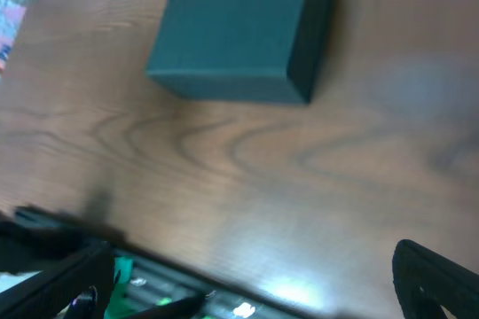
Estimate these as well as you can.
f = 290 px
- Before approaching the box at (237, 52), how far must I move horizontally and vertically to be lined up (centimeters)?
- Left 1.5 cm, up 4.6 cm
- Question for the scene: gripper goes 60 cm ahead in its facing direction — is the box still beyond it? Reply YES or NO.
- NO
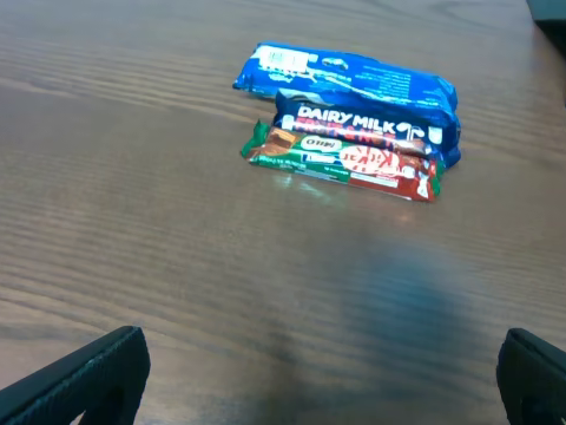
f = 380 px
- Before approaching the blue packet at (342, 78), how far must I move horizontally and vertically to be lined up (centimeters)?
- Right 1.7 cm, up 3.6 cm
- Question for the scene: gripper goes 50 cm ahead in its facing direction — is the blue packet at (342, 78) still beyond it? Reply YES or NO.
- NO
